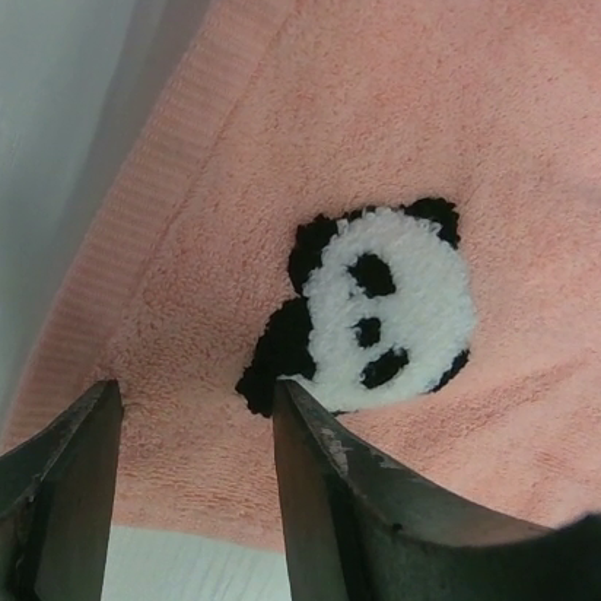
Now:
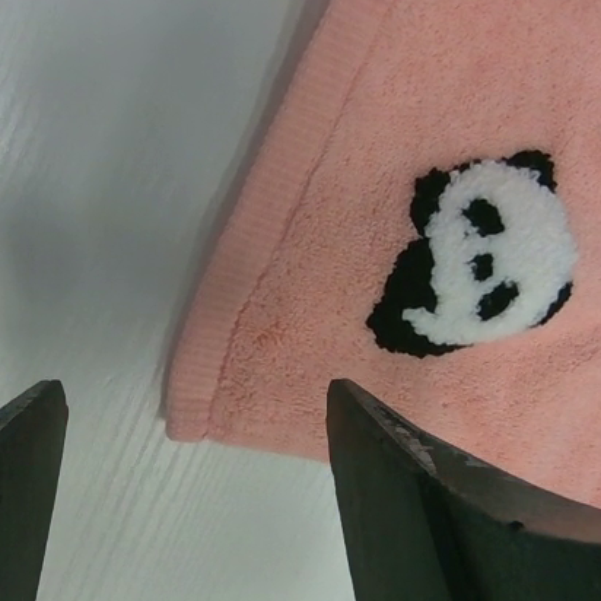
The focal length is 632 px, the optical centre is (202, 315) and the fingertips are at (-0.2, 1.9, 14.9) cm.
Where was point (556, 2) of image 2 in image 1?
[470, 32]
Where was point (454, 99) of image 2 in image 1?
[348, 137]
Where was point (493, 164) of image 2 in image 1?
[389, 212]
